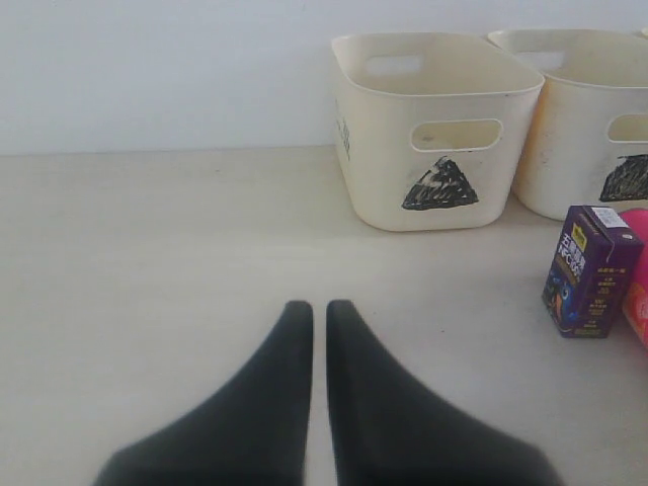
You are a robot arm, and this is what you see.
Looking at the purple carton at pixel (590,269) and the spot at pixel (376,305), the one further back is the spot at pixel (376,305).
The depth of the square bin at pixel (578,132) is 45.7 centimetres.
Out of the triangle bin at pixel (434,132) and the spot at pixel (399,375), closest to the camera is the spot at pixel (399,375).
